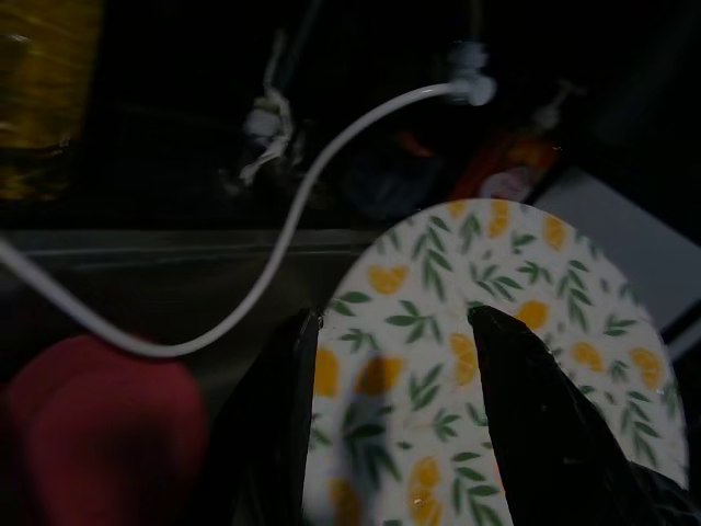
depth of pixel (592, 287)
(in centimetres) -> 20.1cm, roughly.
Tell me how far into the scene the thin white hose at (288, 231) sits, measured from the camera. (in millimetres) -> 473mm from the camera.
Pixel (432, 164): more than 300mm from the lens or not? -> Yes
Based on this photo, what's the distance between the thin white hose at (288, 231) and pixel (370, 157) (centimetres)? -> Roughly 18.9cm in a straight line.
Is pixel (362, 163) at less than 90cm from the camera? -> Yes
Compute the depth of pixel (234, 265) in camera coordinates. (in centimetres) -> Approximately 45.8cm.
